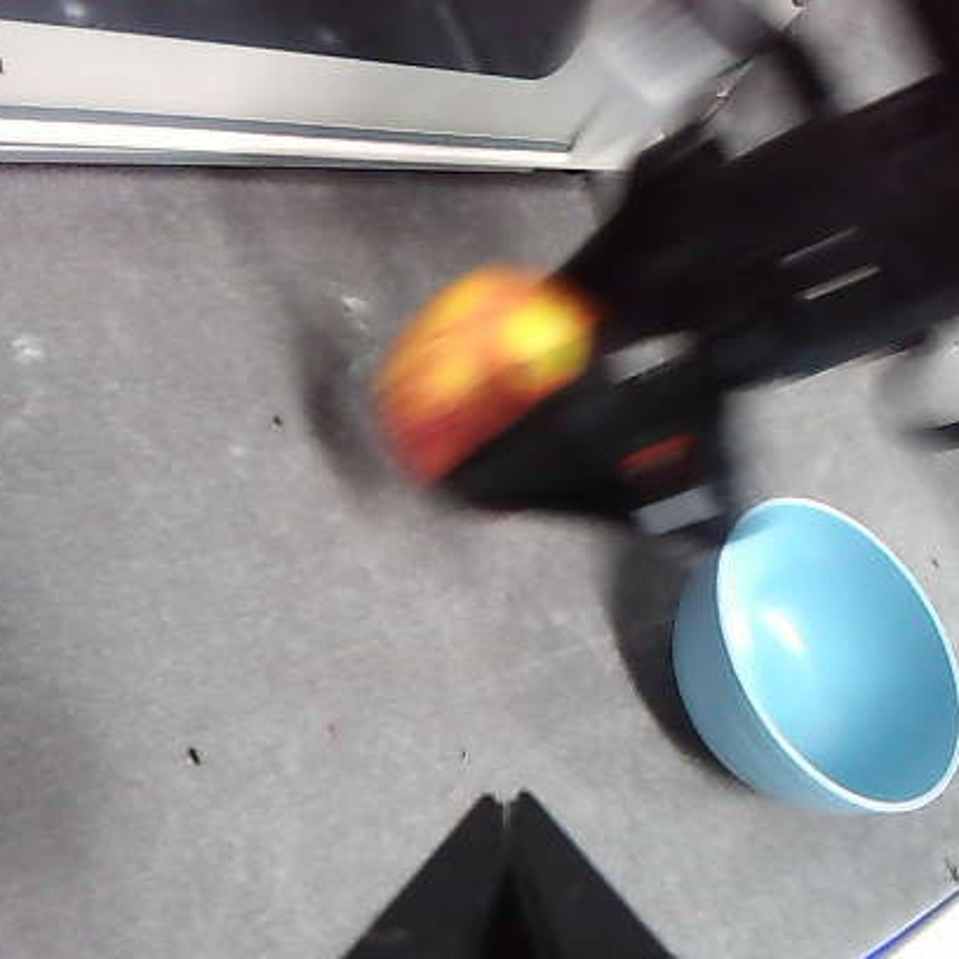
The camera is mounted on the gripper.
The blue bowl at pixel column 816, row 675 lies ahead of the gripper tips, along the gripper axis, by 30.3 cm.
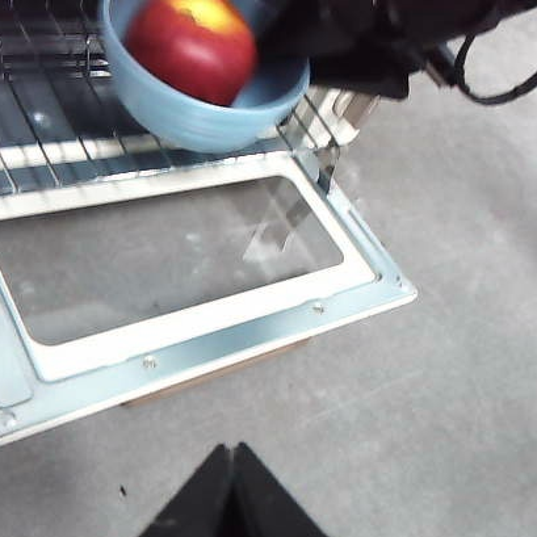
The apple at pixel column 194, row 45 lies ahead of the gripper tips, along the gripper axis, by 24.5 cm.
